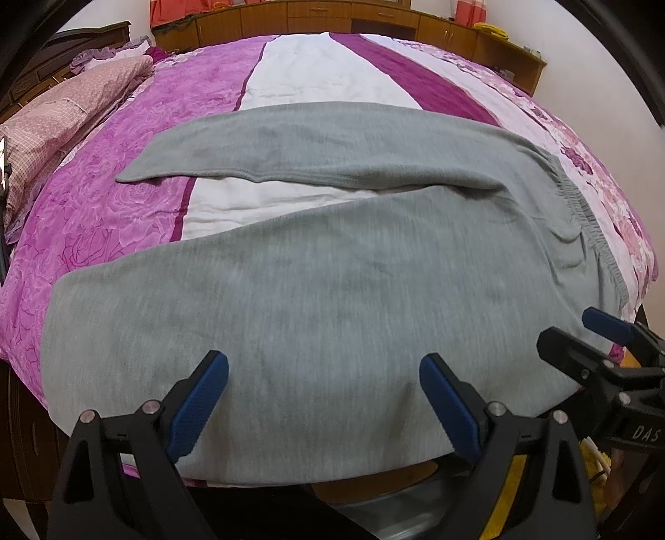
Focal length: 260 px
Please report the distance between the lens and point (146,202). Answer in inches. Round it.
Depth: 7 inches.

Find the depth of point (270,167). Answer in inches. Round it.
Depth: 8 inches.

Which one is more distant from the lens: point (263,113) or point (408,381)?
Probably point (263,113).

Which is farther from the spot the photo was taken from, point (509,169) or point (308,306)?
That's point (509,169).

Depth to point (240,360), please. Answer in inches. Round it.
The depth is 5 inches.

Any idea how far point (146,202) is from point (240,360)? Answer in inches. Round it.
Roughly 7 inches in a straight line.

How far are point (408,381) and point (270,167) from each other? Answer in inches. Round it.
It comes to 8 inches.

